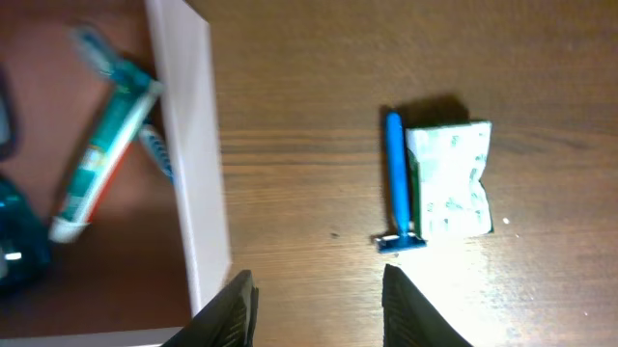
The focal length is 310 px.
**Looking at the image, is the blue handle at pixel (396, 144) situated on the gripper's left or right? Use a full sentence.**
The blue handle at pixel (396, 144) lies to the gripper's right.

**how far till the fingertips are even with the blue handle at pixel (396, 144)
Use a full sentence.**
The blue handle at pixel (396, 144) lies ahead of the gripper tips, along the gripper axis, by 15.2 centimetres.

